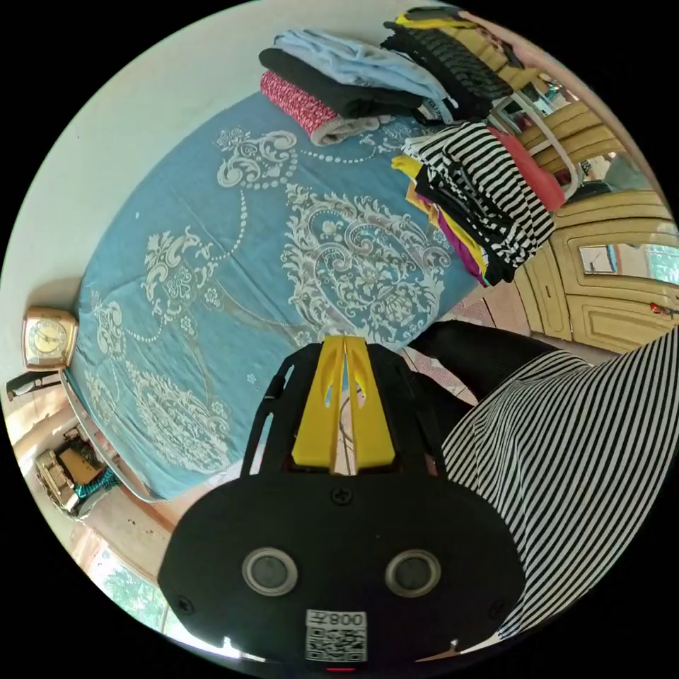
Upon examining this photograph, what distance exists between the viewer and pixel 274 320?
534mm

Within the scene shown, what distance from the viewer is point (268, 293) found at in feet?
1.699

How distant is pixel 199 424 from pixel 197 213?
2.393ft

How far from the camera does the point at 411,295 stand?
0.533m

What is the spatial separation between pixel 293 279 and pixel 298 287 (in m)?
0.027

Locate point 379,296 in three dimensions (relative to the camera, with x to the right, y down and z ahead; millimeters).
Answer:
(103, -136, 533)

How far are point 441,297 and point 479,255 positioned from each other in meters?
0.165

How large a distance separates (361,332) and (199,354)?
0.518m

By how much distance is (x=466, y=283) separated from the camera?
0.528 meters

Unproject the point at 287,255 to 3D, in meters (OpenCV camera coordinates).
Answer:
(-0.150, -0.247, 0.498)

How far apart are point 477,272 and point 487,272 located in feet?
0.302

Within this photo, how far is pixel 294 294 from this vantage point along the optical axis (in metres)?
0.522

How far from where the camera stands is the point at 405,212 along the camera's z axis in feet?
1.597

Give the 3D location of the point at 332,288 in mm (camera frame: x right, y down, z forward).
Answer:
(-28, -157, 524)

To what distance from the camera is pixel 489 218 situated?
32.1cm

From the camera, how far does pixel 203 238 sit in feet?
1.527

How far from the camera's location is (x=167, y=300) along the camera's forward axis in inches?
19.71

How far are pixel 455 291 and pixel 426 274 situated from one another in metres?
0.108
